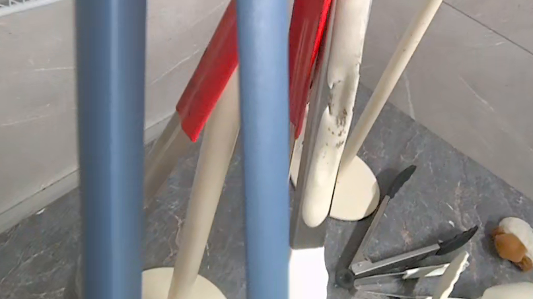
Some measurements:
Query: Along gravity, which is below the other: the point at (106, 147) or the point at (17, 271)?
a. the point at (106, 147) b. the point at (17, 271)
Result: b.
